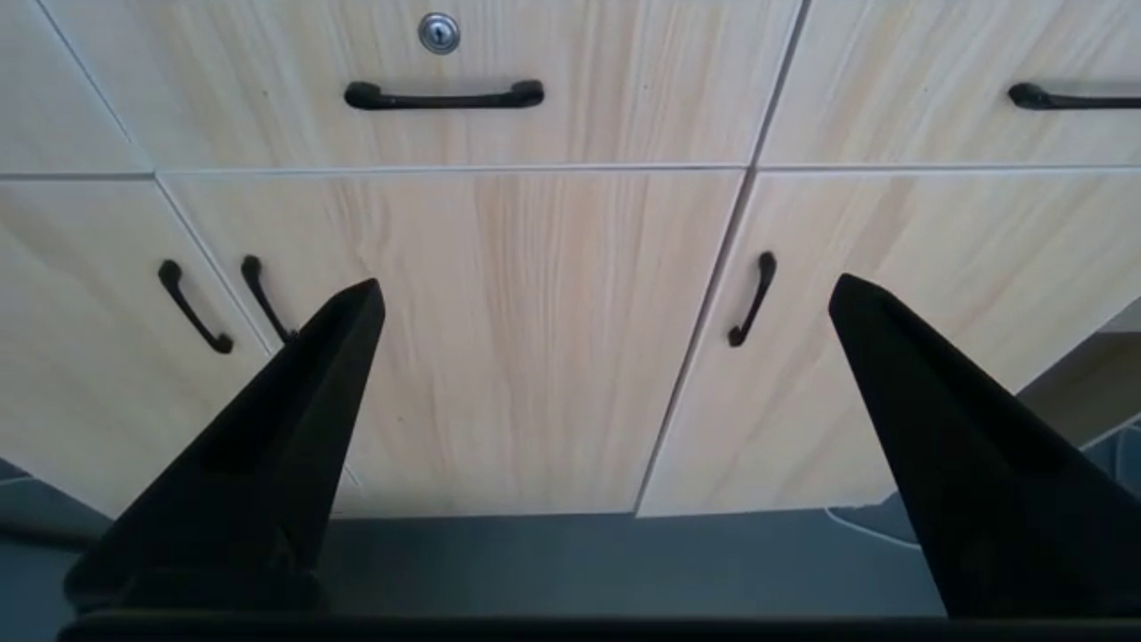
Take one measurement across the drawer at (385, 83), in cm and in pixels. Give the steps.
True size ≈ 43.1 cm
Edges: (98, 83), (772, 83)
Apparent size = 772 - 98 = 674 px
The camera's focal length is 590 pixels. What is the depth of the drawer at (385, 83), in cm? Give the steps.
Distance from the camera = focal length * true size / apparent size = 590 * 43.1 / 674 = 37.7 cm
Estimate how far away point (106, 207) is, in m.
0.444
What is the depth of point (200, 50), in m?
0.346
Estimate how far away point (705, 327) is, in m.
0.667
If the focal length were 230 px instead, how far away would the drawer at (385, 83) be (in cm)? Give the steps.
Distance from the camera = focal length * true size / apparent size = 230 * 43.1 / 674 = 14.7 cm
